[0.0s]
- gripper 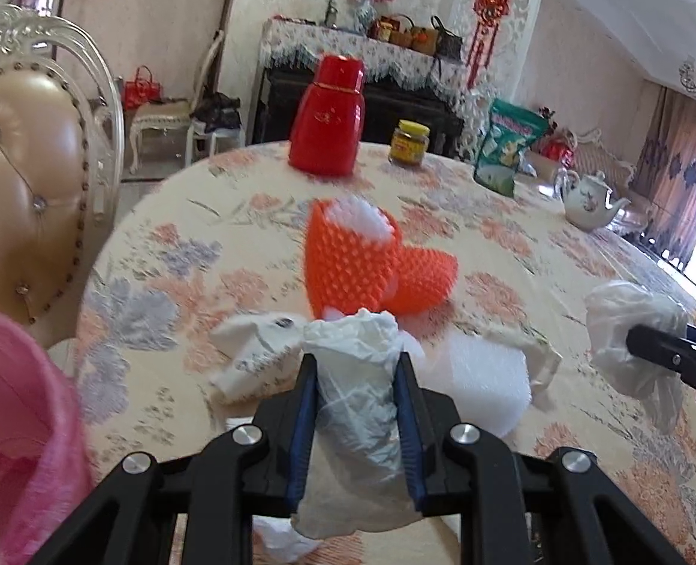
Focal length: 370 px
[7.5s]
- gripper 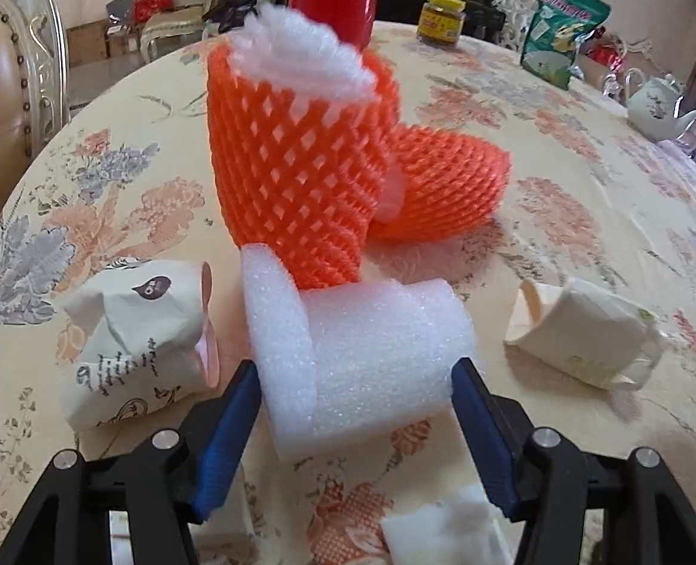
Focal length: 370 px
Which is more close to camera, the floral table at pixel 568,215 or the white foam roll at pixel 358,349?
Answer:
the white foam roll
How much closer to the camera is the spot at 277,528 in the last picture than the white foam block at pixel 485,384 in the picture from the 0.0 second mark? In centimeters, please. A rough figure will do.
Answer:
12 centimeters
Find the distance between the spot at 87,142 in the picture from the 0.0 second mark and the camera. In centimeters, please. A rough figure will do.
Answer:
42 centimeters
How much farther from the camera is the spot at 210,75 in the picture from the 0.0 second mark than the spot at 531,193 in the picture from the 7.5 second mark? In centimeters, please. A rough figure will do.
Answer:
213 centimeters
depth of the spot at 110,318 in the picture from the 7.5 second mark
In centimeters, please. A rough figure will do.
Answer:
11 centimeters
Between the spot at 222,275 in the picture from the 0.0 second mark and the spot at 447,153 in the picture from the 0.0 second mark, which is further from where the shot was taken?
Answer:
the spot at 447,153 in the picture from the 0.0 second mark
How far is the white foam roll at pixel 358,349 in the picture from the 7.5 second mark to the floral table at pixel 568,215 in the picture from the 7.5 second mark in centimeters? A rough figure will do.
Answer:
27 centimeters
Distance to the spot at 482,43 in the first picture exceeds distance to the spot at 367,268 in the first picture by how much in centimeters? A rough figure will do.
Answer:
203 centimeters
